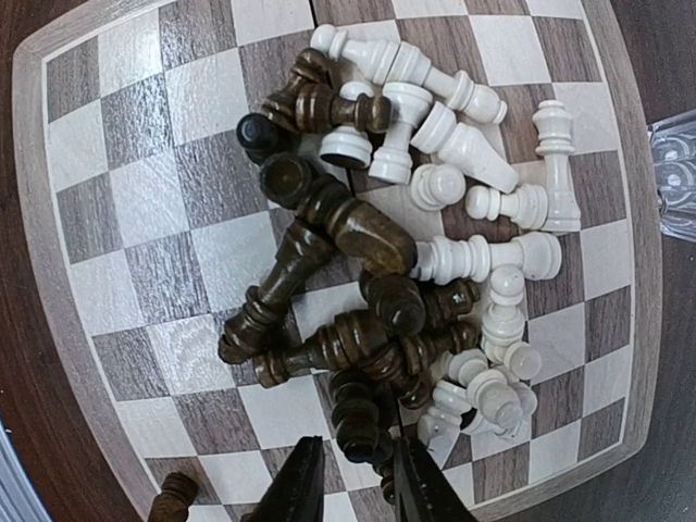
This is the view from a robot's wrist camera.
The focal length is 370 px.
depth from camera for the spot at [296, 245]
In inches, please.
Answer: 4.3 in
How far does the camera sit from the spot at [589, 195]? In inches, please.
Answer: 5.1 in
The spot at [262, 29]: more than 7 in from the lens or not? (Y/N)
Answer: N
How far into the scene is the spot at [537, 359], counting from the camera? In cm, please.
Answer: 10.9 cm
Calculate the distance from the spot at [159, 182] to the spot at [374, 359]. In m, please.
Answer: 0.097 m
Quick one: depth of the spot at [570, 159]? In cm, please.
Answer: 12.7 cm
